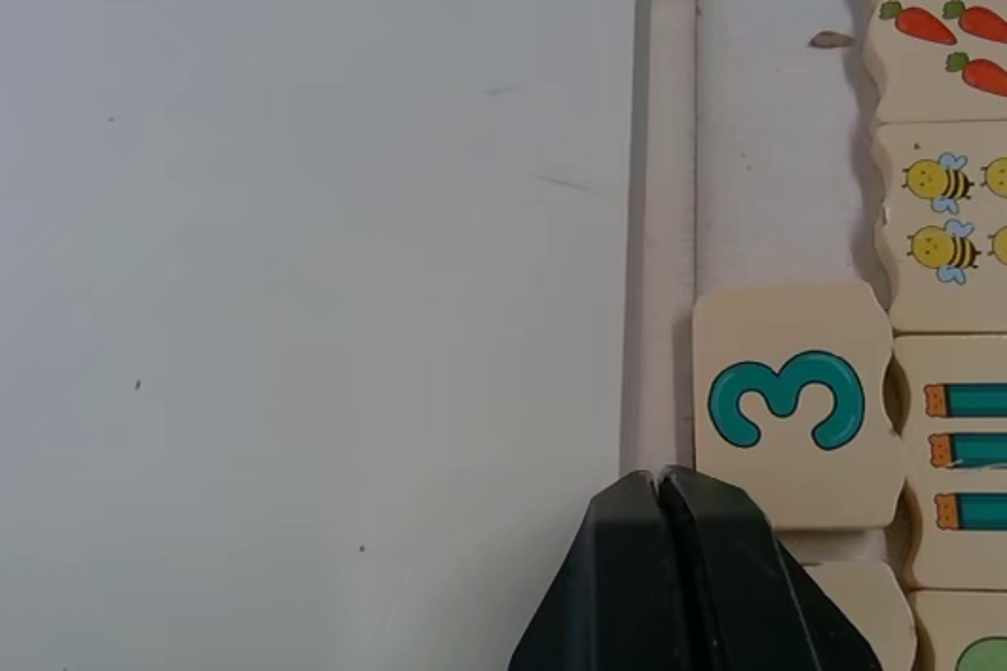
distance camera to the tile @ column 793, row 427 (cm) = 11
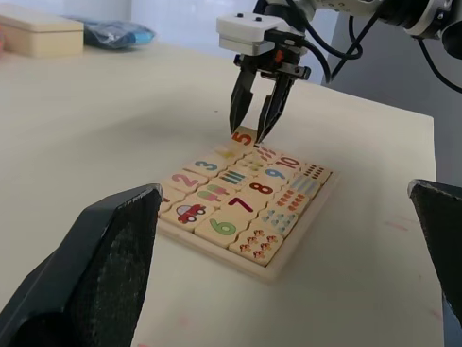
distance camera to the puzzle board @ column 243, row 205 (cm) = 30
